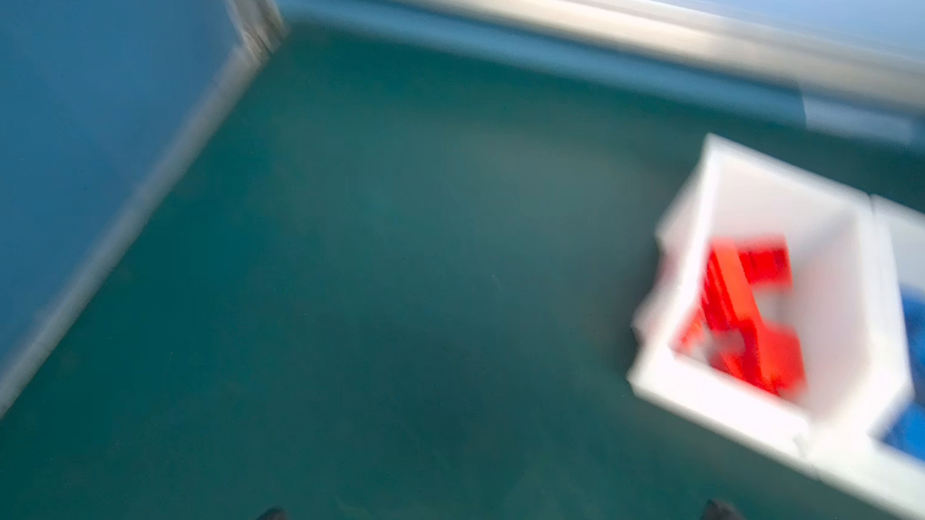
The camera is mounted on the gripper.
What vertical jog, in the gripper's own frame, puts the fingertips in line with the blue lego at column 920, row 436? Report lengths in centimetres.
11.2 cm down.

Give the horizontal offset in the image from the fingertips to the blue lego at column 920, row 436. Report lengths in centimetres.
26.1 cm right.

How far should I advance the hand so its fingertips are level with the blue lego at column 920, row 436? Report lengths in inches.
Approximately 4.5 in.

